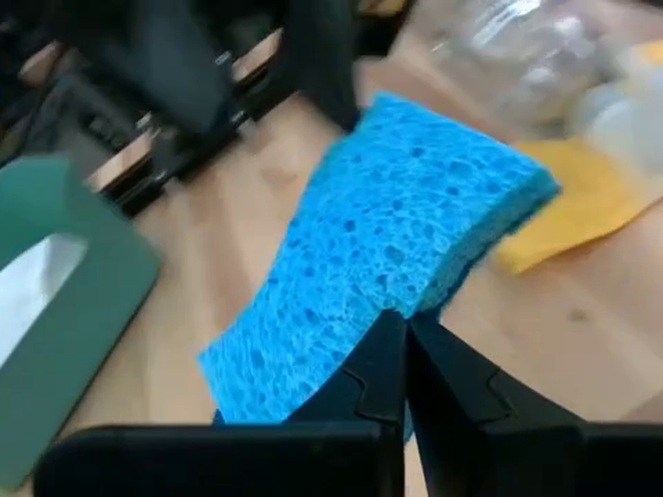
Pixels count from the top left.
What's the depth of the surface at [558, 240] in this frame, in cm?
23.2
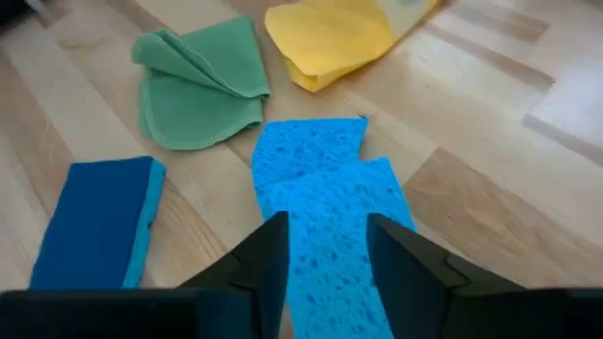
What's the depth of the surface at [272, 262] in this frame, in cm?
7.3
